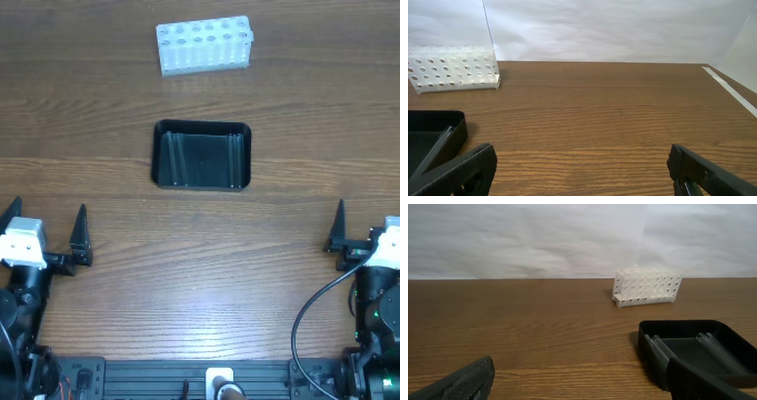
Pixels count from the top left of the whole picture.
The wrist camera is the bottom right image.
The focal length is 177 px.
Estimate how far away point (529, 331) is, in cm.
37.8
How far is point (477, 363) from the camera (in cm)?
8.4
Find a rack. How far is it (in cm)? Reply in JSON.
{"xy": [646, 286], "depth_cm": 45.9}
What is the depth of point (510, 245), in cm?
56.1
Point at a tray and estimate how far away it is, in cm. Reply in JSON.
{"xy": [647, 350], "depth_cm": 30.9}
